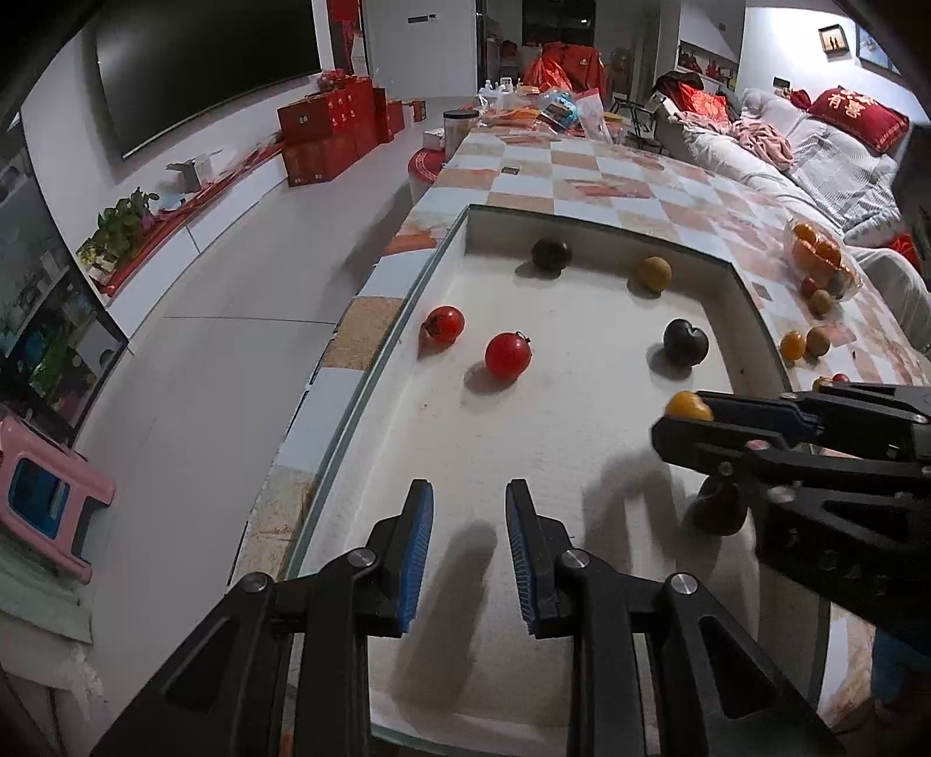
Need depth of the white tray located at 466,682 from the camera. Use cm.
It's about 10.0 cm away.
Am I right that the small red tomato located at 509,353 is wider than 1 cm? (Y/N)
Y
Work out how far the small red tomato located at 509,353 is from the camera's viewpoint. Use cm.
Around 16.7 cm.
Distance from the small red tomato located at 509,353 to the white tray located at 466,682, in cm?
approx 14.2 cm
